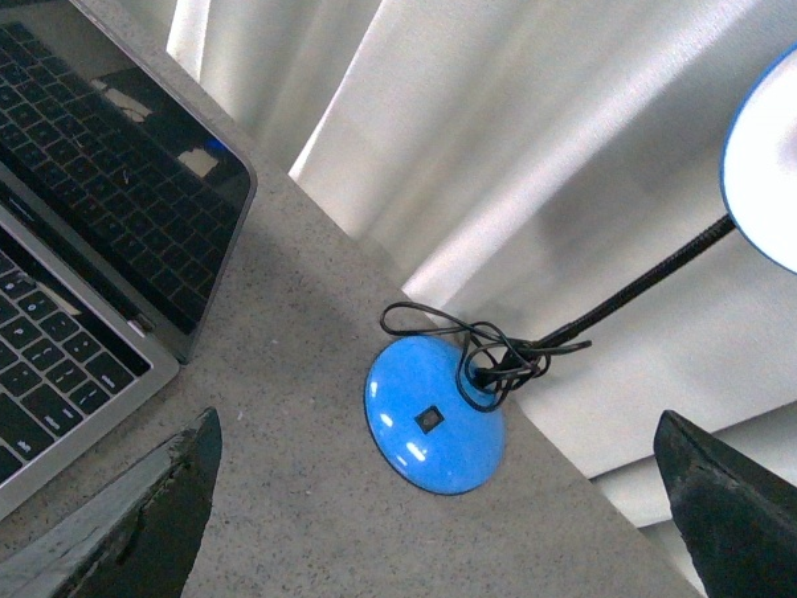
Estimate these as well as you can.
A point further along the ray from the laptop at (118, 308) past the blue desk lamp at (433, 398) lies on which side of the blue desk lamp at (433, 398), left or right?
Right
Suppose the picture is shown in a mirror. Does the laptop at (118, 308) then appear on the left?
No
